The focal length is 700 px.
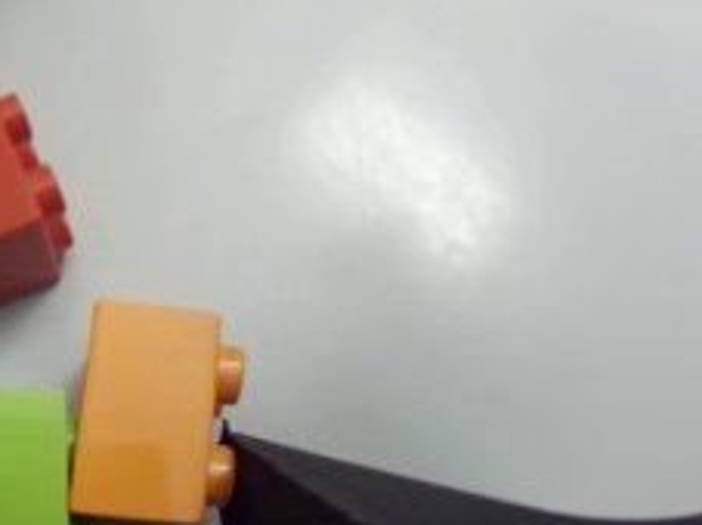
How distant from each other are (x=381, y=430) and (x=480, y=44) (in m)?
0.101

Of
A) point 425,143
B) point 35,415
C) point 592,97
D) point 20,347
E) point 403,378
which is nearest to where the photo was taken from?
point 35,415

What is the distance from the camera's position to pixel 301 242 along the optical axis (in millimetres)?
143

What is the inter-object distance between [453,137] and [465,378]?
2.17 inches

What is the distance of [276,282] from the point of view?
13.9 cm

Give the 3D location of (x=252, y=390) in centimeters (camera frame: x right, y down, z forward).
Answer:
(-1.8, 2.4, 13.0)

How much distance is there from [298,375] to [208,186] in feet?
0.139

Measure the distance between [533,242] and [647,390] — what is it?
45 millimetres

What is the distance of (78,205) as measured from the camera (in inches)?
5.20

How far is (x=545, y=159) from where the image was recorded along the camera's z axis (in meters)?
0.169

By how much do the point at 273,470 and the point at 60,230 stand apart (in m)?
0.060

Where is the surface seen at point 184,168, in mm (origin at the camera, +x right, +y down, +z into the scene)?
(-34, -20, 141)

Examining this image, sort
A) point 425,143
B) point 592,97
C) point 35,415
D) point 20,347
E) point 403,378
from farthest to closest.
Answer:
point 592,97, point 425,143, point 403,378, point 20,347, point 35,415

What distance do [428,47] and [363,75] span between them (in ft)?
0.070

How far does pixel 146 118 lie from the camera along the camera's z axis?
14.3cm

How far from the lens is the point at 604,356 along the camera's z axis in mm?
156

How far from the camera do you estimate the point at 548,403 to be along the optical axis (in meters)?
0.148

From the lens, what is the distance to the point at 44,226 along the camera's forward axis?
0.102 meters

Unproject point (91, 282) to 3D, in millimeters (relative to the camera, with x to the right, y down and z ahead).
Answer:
(-50, 4, 128)

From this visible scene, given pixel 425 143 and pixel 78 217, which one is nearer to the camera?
pixel 78 217

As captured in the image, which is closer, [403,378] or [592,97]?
[403,378]

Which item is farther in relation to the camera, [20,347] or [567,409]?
[567,409]

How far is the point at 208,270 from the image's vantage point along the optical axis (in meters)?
0.135
